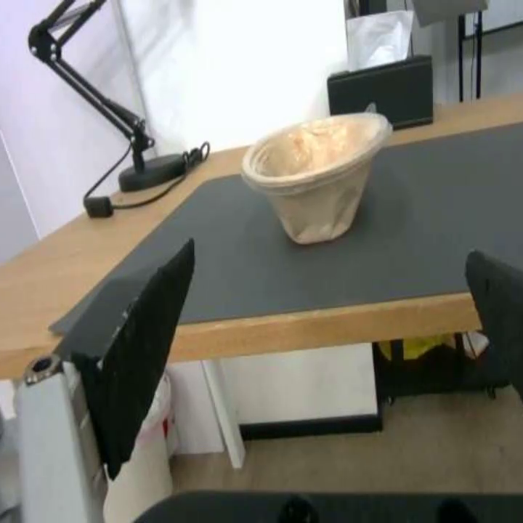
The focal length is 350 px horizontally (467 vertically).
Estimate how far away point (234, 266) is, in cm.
35.8
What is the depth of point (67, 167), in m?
0.962
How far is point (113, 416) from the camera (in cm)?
7.9
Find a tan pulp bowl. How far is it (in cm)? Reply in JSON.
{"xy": [306, 195], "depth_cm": 30.0}
